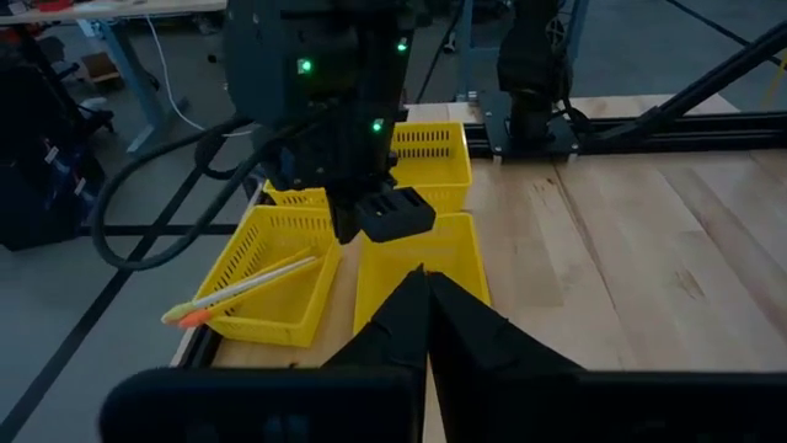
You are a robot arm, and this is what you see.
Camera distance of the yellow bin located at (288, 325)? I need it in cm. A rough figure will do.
34
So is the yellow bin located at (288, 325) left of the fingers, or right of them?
left
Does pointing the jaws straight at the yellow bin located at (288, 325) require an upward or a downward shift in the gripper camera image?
down
